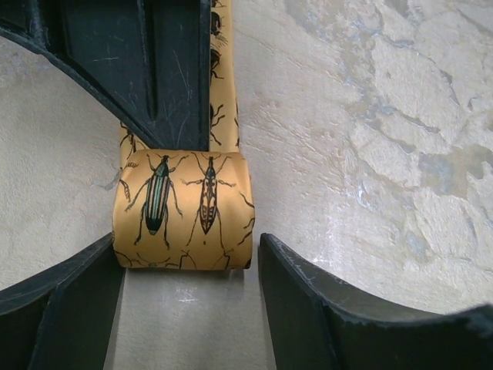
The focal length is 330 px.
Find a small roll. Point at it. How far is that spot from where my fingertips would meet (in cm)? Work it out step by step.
Where the fingertips would meet: at (191, 241), depth: about 14.8 cm
Small roll: at (183, 211), depth: about 11.8 cm
Ahead = object depth - fingertip depth = 11.8 - 14.8 = -3.0 cm
Right of the fingertips: about -0.1 cm
Down from the fingertips: about -1.5 cm
Distance = sqrt(ahead^2 + right^2 + down^2) = sqrt((-3.0)^2 + (-0.1)^2 + (-1.5)^2) = 3.4 cm
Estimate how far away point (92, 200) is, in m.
0.162
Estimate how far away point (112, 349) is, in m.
0.137
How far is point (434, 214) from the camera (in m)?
0.166
